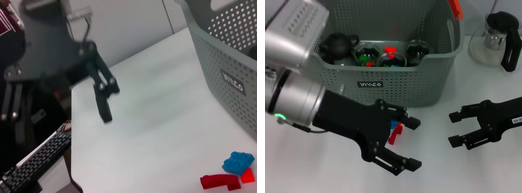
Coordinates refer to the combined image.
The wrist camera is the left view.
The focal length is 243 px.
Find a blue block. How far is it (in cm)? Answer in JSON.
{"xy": [238, 161], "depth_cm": 32.3}
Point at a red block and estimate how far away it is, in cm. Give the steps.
Pixel: (218, 181)
Edge pixels: (201, 182), (239, 182)
Apparent span = 239 - 201 = 38 px
Physical span ≈ 4.7 cm
Depth = focal length × physical span / apparent span = 243 × 4.7 / 38 = 30.1 cm
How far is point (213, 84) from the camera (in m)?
0.414
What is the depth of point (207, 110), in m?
0.443
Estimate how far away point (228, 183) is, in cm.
31.2
